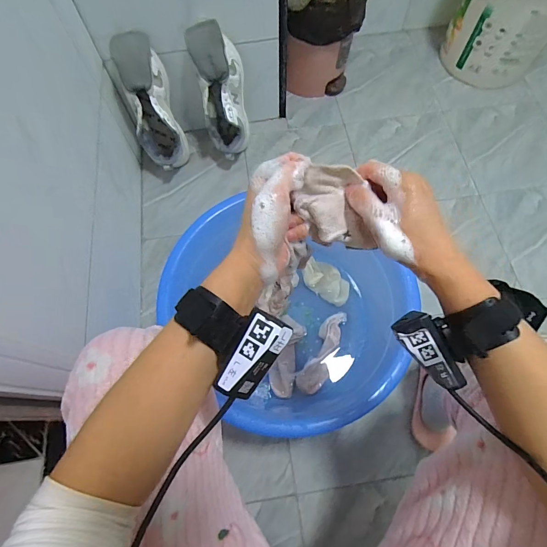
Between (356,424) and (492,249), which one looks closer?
(356,424)

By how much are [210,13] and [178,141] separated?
1.020ft

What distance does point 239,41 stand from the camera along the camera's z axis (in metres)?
0.893

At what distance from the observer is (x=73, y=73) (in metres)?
0.638

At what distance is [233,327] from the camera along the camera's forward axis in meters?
0.279

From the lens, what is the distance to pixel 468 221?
90.9 cm

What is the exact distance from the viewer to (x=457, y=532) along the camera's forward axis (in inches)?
13.07

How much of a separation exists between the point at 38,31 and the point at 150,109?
30.2 centimetres

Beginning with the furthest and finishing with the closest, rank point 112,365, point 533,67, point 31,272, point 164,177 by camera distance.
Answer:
point 533,67 > point 164,177 > point 31,272 > point 112,365

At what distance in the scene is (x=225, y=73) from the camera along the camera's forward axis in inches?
31.04

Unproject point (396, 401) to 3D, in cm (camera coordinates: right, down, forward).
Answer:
(25.6, 26.5, 71.9)

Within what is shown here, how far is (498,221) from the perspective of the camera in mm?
909

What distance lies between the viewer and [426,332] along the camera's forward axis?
0.294 m

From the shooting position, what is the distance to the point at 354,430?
70.1 cm

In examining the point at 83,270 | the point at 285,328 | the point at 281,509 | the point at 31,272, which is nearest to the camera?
the point at 285,328

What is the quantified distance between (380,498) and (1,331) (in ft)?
2.209

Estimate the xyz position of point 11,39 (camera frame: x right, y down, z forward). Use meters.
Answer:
(-0.346, -0.309, 0.458)

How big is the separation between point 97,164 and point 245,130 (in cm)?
39.7

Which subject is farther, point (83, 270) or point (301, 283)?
point (301, 283)

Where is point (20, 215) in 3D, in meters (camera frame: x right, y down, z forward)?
(-0.315, -0.072, 0.432)

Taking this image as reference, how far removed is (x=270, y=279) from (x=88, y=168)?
51.9cm

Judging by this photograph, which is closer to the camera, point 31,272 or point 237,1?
point 31,272

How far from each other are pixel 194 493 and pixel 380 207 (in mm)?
306
